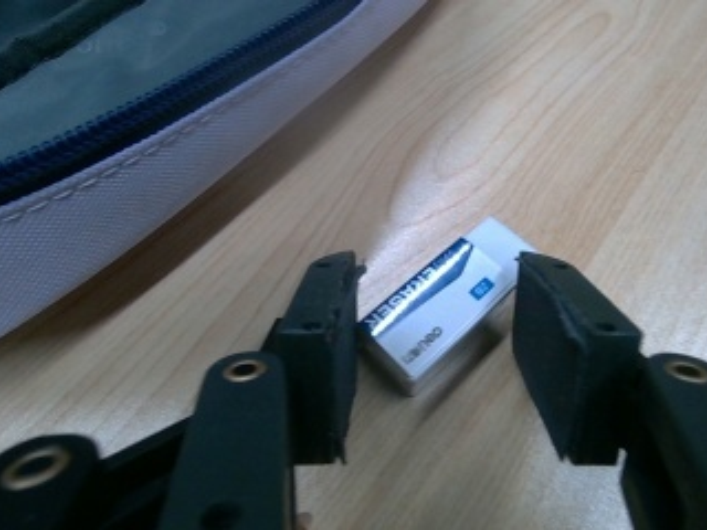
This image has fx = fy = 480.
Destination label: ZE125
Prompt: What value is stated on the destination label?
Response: The destination label states ZE125.

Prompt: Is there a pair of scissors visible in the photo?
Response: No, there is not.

Prompt: I'd like the distance from the camera to the small white eraser at pixel 436,303. (in cm) Round it.
Response: 11

Prompt: Find out if the spot at 694,314 is farther than 21cm from the camera
(yes/no)
Response: no

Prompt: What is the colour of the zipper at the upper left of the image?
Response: Dark blue.

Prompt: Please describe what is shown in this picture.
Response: The jaws of a black gripper are positioned on either side of a small item on a wood-grain surface, with part of a zippered fabric item visible at the upper left.

